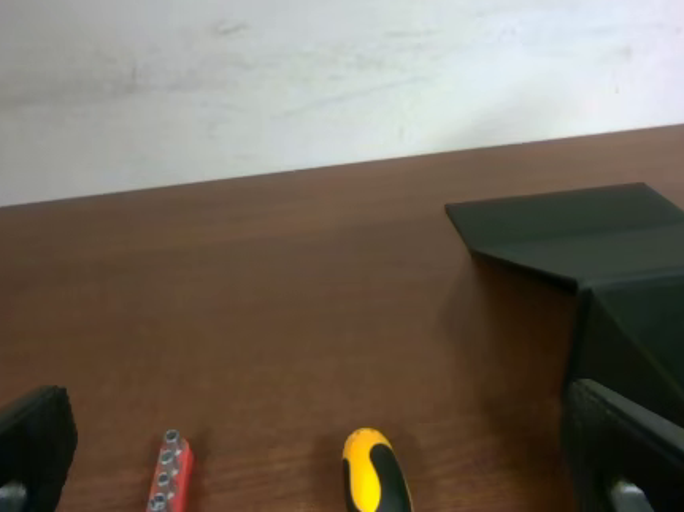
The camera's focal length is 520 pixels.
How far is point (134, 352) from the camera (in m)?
0.376
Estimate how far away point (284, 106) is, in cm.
60.4
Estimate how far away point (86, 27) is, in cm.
54.4
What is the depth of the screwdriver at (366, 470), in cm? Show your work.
True size: about 2.6 cm
Endpoints: (345, 472), (401, 468)
Size in the image = sqrt((401 - 345)^2 + (472 - 468)^2) = 56 px
Depth = focal length * true size / size in the image = 520 * 2.6 / 56 = 24.1 cm
